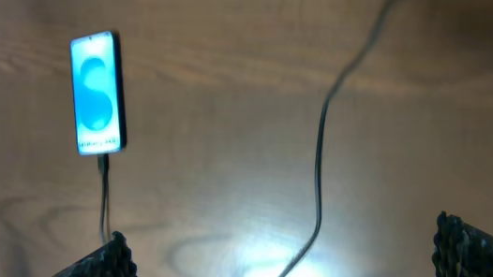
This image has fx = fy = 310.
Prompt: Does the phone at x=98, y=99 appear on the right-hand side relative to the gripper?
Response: no

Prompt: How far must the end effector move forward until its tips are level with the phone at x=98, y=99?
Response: 0.317 m

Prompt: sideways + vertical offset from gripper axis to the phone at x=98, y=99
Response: 0.235 m to the left; 0.041 m down

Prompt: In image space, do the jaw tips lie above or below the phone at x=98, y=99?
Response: below

